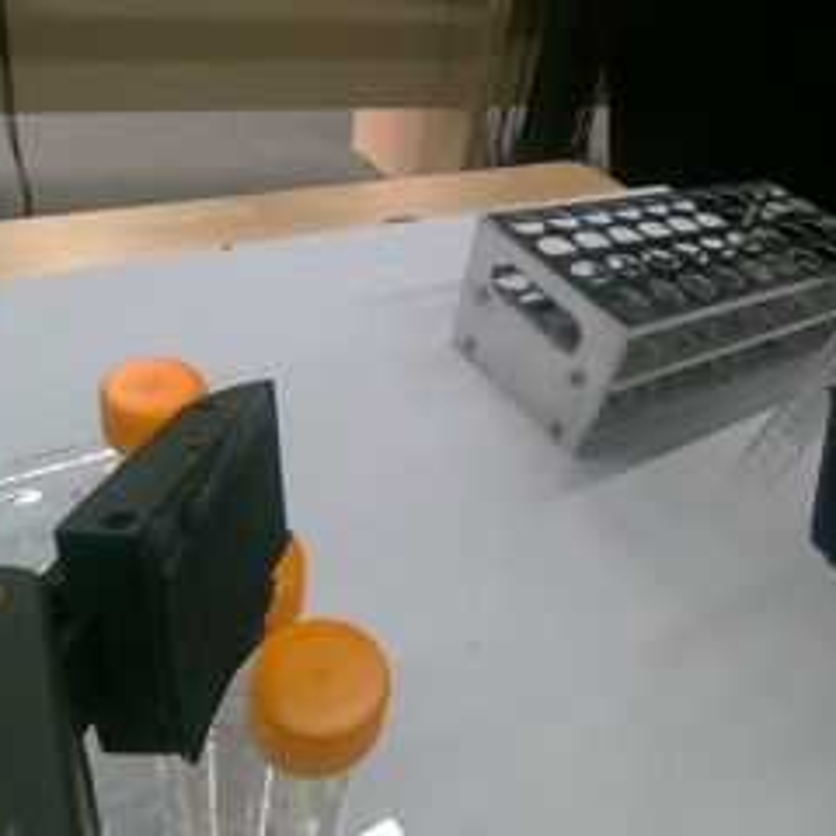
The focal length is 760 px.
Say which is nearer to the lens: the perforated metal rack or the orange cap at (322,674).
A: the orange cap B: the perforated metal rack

A

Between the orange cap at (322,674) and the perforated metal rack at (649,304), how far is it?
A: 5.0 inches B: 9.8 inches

B

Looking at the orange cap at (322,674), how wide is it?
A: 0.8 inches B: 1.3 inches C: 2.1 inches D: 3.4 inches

A

